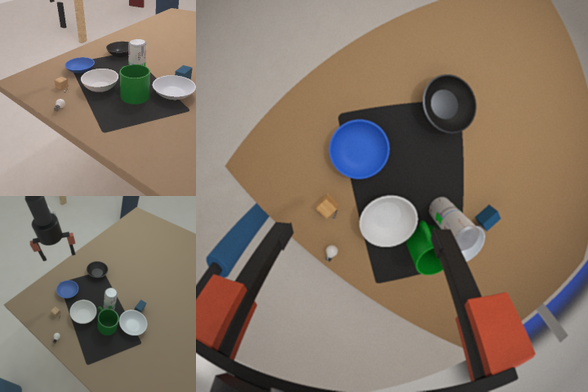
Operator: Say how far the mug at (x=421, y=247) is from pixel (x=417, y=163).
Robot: 0.171 m.
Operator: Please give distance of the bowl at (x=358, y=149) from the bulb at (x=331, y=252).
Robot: 0.233 m.
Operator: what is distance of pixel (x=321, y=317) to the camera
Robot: 1.398 m.
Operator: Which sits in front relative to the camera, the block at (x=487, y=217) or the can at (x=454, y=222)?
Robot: The can.
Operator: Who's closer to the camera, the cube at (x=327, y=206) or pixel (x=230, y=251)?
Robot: The cube at (x=327, y=206).
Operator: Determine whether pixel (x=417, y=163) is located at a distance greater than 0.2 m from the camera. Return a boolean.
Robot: True
